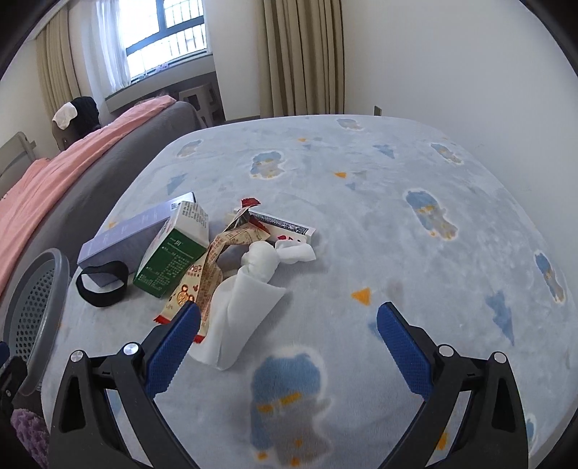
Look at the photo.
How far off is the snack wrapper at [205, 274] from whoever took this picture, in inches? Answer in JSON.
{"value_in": 6}
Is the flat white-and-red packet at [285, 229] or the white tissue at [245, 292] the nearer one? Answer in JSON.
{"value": "white tissue"}
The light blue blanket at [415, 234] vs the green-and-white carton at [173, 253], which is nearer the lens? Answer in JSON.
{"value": "green-and-white carton"}
